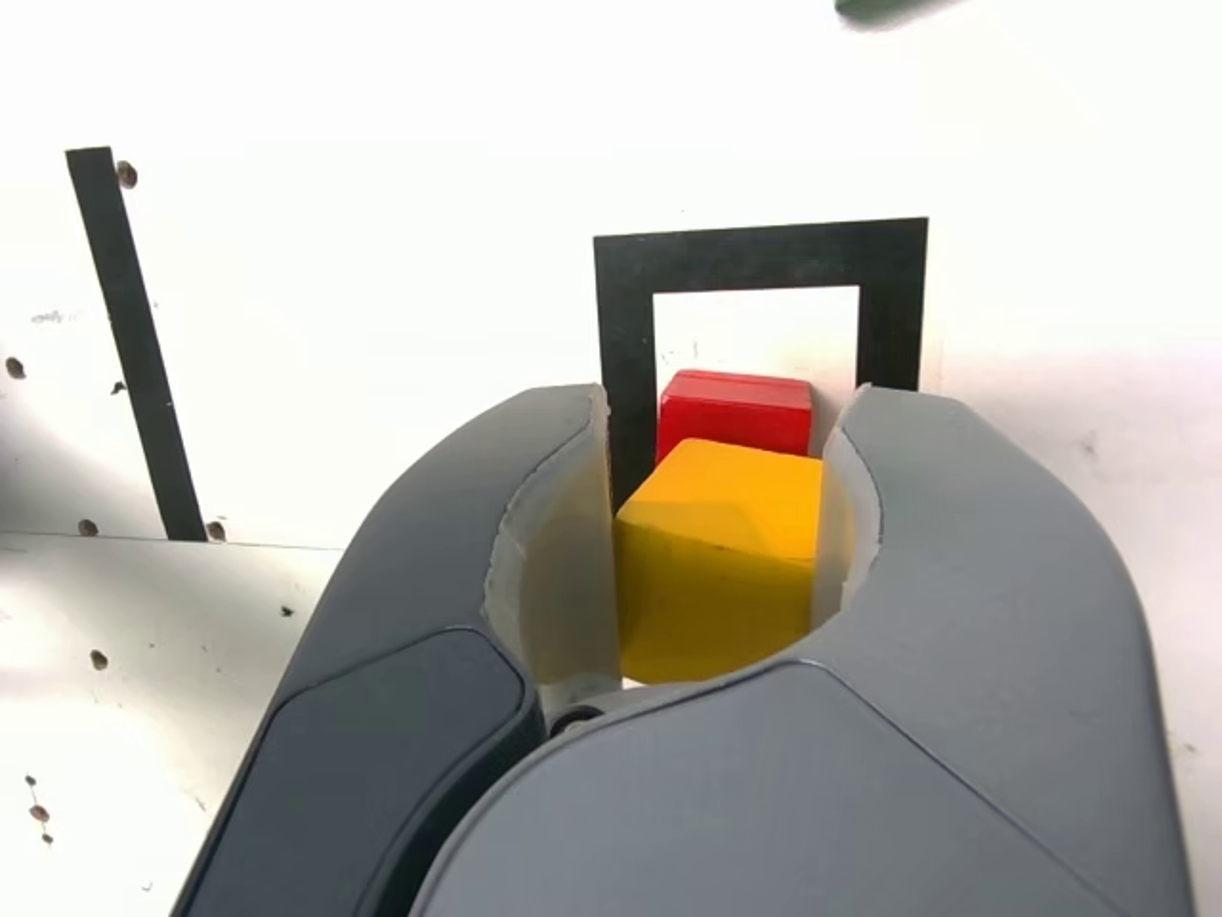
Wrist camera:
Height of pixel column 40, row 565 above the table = 0.0 in
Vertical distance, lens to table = 9.3 in
